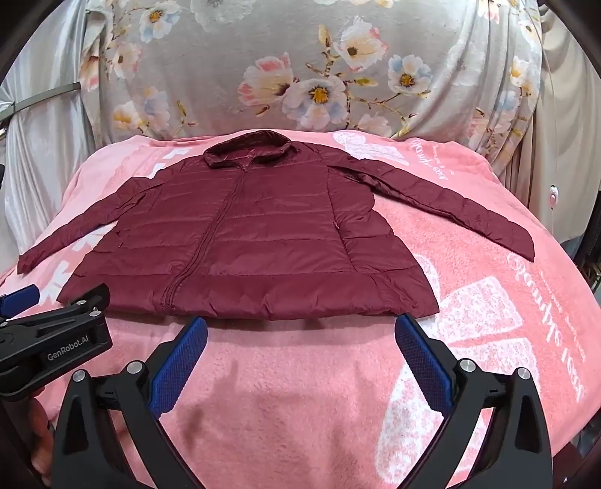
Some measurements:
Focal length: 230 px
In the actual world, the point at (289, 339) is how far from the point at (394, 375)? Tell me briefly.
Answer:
As the crow flies, the point at (289, 339) to the point at (394, 375) is 10.6 cm.
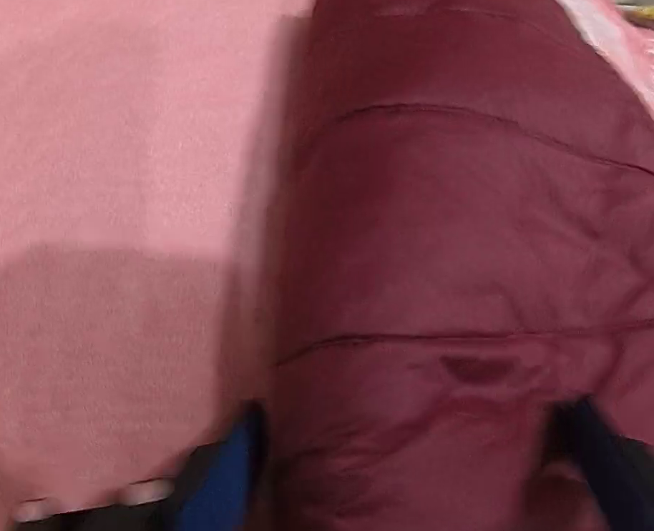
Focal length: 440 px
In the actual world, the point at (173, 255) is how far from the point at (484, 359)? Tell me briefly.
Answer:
As the crow flies, the point at (173, 255) to the point at (484, 359) is 9.0 cm.
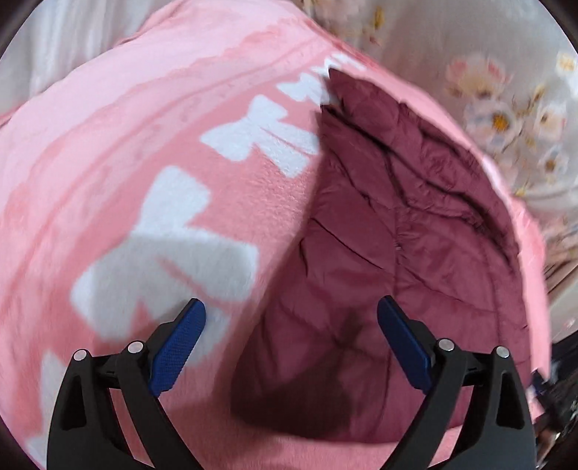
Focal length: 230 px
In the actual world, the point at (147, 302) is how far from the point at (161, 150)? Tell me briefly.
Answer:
As the crow flies, the point at (147, 302) to the point at (161, 150) is 12.9 cm.
